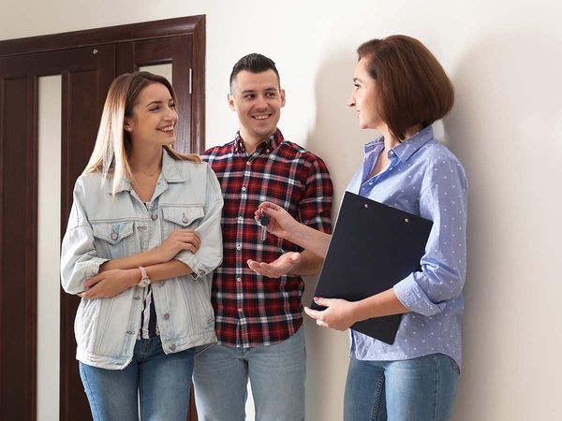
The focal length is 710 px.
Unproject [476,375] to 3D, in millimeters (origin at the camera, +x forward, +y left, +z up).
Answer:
(1704, -469, -397)

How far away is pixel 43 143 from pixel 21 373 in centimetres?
102

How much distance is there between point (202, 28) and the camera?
278cm

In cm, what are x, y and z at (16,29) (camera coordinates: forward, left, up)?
(315, 117, 80)

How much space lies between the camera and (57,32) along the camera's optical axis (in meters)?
3.07

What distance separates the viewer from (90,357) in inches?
75.4

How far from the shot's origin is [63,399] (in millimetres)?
3039

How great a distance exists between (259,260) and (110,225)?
0.45m

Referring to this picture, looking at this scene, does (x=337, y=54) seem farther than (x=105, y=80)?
No

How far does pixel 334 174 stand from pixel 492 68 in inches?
28.1

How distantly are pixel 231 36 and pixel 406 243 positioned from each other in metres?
1.42

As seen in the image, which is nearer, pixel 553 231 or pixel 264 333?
pixel 553 231

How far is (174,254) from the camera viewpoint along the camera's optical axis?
1.96 metres

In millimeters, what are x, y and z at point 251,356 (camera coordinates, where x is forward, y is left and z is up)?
(2100, 87, -434)

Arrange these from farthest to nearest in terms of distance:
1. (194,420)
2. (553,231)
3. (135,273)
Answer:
(194,420)
(135,273)
(553,231)

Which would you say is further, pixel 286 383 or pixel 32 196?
pixel 32 196

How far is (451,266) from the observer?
58.7 inches

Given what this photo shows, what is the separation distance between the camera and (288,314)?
213 cm

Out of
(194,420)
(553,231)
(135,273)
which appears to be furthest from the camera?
(194,420)

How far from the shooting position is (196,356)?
2135mm

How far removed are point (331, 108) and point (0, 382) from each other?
2008mm

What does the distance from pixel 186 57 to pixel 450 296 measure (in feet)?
5.58

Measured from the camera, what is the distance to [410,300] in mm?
1511
